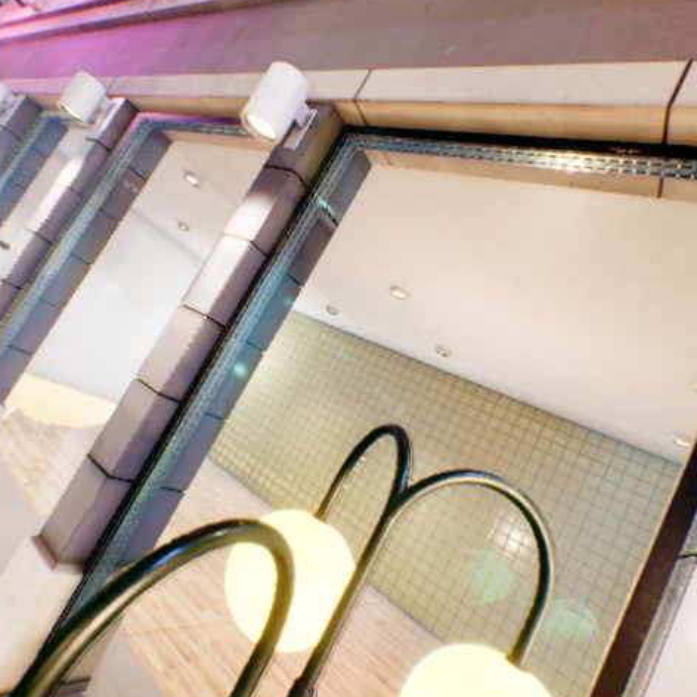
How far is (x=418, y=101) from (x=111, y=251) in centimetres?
1003

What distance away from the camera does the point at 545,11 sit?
8.69ft

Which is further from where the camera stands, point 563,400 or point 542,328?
point 563,400

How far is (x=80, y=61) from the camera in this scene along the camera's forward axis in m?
5.78

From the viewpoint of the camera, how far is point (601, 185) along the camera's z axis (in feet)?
9.03

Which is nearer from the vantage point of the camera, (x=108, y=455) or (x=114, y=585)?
(x=114, y=585)

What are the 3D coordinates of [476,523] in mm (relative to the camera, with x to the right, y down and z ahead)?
(2276, 3151, 8810)

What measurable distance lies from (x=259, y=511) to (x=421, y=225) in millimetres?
7322

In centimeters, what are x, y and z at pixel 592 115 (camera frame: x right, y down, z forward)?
(118, -113, 234)

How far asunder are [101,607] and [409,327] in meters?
8.04

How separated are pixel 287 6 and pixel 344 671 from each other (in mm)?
6721

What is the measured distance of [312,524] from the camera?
41.1 inches

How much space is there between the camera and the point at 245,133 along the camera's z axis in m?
4.01

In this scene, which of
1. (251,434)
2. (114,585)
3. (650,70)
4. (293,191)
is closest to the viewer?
(114,585)

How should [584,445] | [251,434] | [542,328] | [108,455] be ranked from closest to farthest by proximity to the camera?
1. [108,455]
2. [542,328]
3. [584,445]
4. [251,434]

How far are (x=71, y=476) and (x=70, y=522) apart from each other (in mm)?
4063

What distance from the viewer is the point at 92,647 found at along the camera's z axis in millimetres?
3089

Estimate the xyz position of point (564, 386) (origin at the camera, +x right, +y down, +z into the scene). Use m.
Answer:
(3.10, 0.53, 7.07)

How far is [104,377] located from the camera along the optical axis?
11.7 metres

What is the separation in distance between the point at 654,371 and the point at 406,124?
151 inches

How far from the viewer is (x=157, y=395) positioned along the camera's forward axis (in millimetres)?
2888

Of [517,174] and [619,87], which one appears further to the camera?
[517,174]

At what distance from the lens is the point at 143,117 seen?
4.83m
